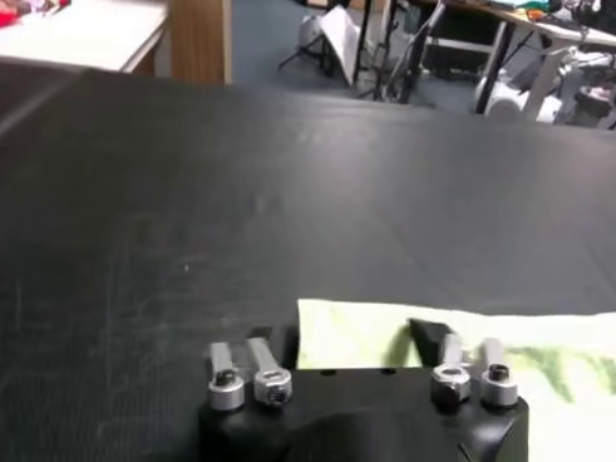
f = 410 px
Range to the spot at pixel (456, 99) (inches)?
125.7 inches.
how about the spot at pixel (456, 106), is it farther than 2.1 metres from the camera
Yes.
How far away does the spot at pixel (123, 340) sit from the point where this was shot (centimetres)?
23.0 centimetres.
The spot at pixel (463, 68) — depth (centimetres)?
375.0 centimetres.
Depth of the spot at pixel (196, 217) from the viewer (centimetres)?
32.1 centimetres.
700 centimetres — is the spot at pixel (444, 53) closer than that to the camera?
Yes.
